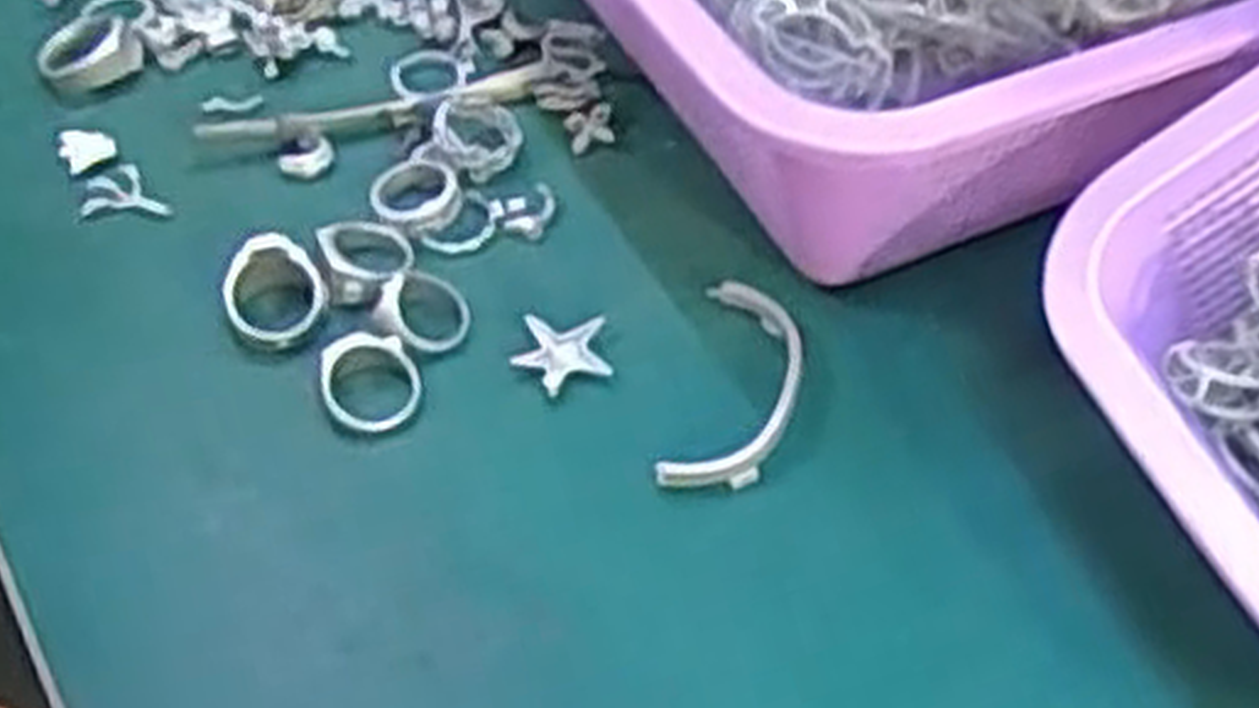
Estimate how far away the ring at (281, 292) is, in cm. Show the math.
Opposite edges: (273, 231), (273, 354)
Actual size ≈ 3.1 cm
Size in the image = 354 - 231 = 123 px
Focal length ≈ 1640 px
Depth = focal length · actual size / size in the image = 1640 · 3.1 / 123 = 41.3 cm
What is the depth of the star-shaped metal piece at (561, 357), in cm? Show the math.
Opposite edges: (510, 363), (610, 363)
Actual size ≈ 2.5 cm
Size in the image = 610 - 510 = 100 px
Depth = focal length · actual size / size in the image = 1640 · 2.5 / 100 = 41.0 cm
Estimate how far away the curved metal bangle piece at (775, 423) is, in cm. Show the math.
Opposite edges: (754, 285), (686, 495)
Actual size ≈ 5.4 cm
Size in the image = √((754 - 686)² + (495 - 285)²) = 221 px
Depth = focal length · actual size / size in the image = 1640 · 5.4 / 221 = 40.1 cm
